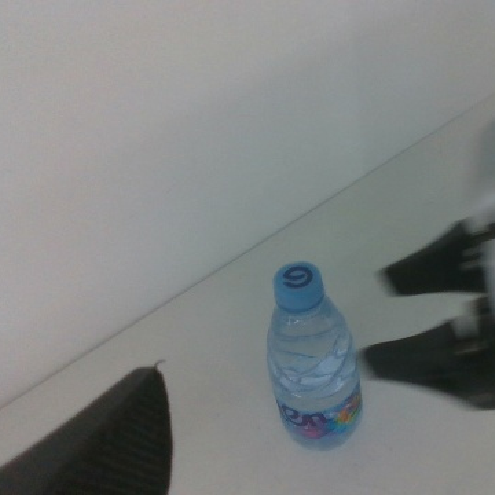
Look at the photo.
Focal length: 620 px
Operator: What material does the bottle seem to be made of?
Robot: The bottle seems to be made of clear plastic.
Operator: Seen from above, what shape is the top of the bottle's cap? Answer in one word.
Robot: Round
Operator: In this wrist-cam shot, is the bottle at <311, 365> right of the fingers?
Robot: no
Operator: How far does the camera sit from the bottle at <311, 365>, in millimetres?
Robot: around 409 mm
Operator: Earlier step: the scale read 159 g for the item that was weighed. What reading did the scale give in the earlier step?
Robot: The scale read 159 g.
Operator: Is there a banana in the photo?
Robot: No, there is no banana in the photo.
